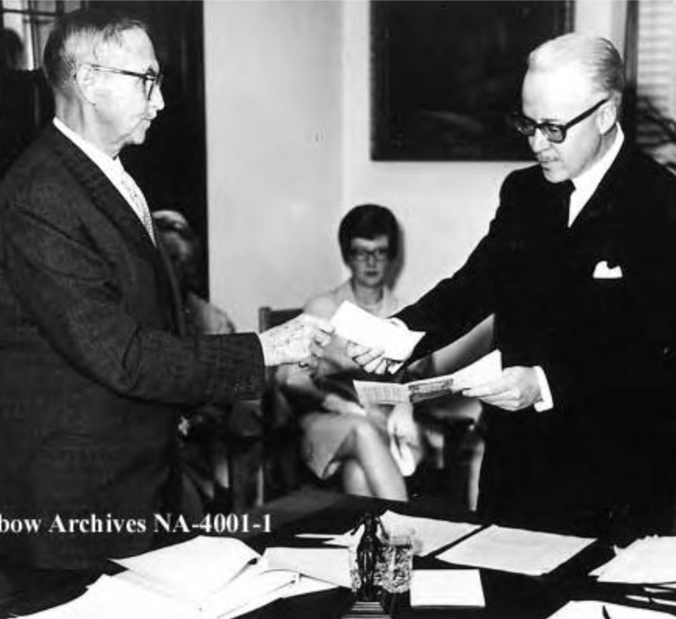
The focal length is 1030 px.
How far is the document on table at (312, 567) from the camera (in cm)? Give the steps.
Endpoints: (262, 556), (350, 568)
Actual size ≈ 17.1 cm
Apparent size = √((350 − 262)² + (568 − 556)²) = 89 px
Distance from the camera = focal length × actual size / apparent size = 1030 × 17.1 / 89 = 197.9 cm
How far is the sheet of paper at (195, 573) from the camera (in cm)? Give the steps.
Endpoints: (115, 561), (257, 554)
Actual size ≈ 26.0 cm
Apparent size = √((257 − 115)² + (561 − 554)²) = 142 px
Distance from the camera = focal length × actual size / apparent size = 1030 × 26.0 / 142 = 188.6 cm
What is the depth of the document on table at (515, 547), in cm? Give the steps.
Endpoints: (436, 557), (595, 540)
Actual size ≈ 31.4 cm
Apparent size = √((595 − 436)² + (557 − 540)²) = 160 px
Distance from the camera = focal length × actual size / apparent size = 1030 × 31.4 / 160 = 202.1 cm
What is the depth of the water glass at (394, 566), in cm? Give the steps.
Endpoints: (402, 530), (396, 594)
Actual size ≈ 11.4 cm
Apparent size = √((402 − 396)² + (594 − 530)²) = 64 px
Distance from the camera = focal length × actual size / apparent size = 1030 × 11.4 / 64 = 183.5 cm
